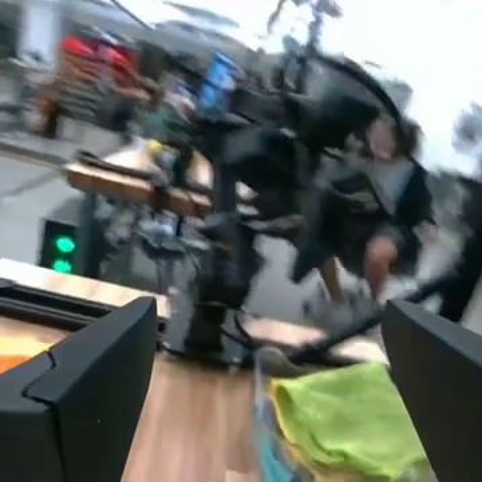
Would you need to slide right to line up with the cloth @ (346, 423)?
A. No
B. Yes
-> B. Yes
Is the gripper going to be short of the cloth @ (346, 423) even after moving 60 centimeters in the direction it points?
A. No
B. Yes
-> A. No
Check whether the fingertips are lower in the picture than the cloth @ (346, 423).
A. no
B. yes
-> A. no
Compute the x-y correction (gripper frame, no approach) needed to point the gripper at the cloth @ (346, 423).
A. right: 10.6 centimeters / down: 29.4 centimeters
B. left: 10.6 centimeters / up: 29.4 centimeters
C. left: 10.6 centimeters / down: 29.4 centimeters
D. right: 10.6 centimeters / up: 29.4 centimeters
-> A. right: 10.6 centimeters / down: 29.4 centimeters
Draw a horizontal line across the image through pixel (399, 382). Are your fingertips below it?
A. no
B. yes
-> A. no
